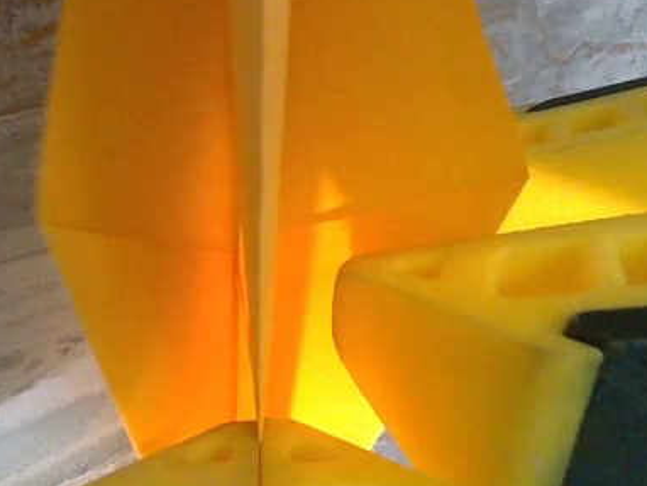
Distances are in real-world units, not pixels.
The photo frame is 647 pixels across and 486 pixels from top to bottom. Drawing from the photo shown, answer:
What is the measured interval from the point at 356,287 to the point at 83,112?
4.3cm

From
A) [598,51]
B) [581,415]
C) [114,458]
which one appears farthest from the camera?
[598,51]

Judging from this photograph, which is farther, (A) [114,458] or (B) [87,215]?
(A) [114,458]

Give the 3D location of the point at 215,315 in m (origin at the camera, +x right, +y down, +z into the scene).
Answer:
(-0.016, 0.010, 0.096)

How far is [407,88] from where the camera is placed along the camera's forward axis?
0.295ft

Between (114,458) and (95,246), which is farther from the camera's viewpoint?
(114,458)

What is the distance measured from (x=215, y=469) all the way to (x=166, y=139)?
0.135ft

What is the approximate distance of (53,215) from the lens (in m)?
0.09

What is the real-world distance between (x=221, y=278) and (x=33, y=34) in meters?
0.04

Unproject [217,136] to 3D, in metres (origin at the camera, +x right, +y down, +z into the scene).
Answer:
(-0.014, -0.014, 0.086)

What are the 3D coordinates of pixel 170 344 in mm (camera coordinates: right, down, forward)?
(-23, 15, 97)

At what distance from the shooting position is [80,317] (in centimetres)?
10.1

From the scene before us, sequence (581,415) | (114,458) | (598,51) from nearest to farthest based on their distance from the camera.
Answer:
(581,415)
(114,458)
(598,51)

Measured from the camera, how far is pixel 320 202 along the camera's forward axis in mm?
91

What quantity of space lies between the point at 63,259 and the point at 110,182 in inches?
0.68

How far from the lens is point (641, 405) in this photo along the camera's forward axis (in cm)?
6.6

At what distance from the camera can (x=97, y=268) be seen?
0.300 ft

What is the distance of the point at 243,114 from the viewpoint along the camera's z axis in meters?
0.08

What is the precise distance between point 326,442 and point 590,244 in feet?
0.13

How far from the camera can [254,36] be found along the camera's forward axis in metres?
0.08

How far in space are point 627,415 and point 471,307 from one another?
0.02m

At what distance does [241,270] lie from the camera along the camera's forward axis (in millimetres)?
94
